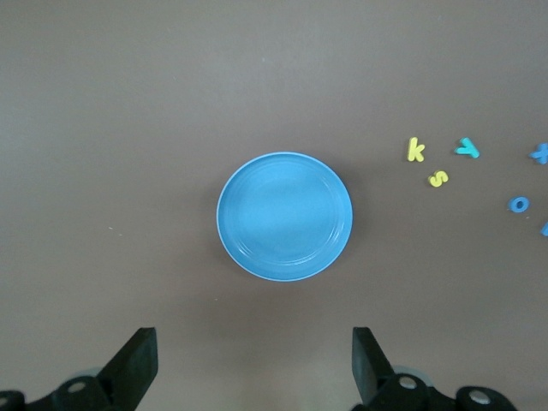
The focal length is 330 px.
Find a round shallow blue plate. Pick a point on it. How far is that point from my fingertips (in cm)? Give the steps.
Where the fingertips would meet: at (255, 334), depth ≈ 16.4 cm
Round shallow blue plate: at (284, 207), depth ≈ 49.7 cm
Ahead = object depth − fingertip depth = 49.7 − 16.4 = 33.3 cm
Right of the fingertips ≈ 2.2 cm
Down from the fingertips ≈ -6.5 cm
Distance = √(ahead² + right² + down²) = √(33.3² + 2.2² + (-6.5)²) = 34.0 cm
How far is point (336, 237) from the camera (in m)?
0.498
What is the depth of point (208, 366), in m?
0.581
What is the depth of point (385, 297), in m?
0.543
